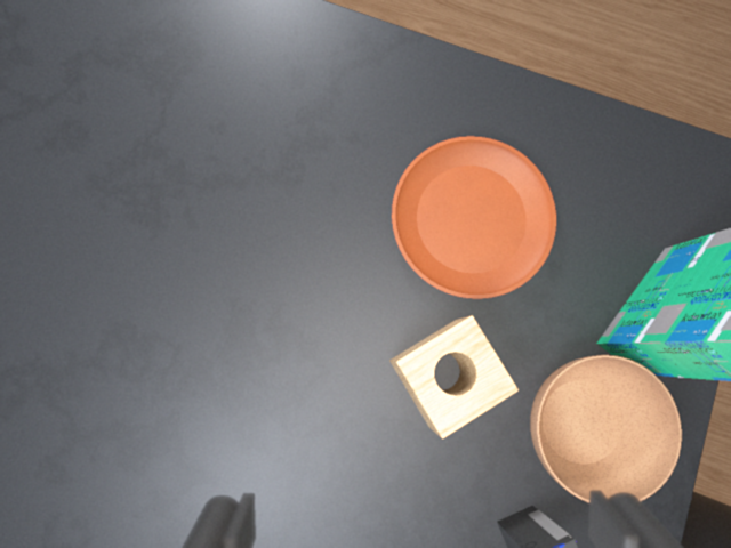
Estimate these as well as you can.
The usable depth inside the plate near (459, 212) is 1 cm.
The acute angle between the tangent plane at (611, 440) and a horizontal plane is 1 deg.
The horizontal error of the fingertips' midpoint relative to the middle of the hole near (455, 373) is 7 cm.
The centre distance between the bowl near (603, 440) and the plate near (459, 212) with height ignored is 20 cm.
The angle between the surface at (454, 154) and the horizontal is 25 deg.
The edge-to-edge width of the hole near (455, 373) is 3 cm.
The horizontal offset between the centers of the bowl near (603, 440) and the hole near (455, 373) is 13 cm.
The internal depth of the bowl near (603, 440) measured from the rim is 5 cm.
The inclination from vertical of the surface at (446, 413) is 90 deg.
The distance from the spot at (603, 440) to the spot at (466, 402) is 15 cm.
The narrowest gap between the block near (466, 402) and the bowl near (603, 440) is 2 cm.
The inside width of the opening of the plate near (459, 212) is 14 cm.
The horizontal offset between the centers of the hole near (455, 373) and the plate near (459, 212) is 14 cm.
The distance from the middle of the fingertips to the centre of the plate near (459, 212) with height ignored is 18 cm.
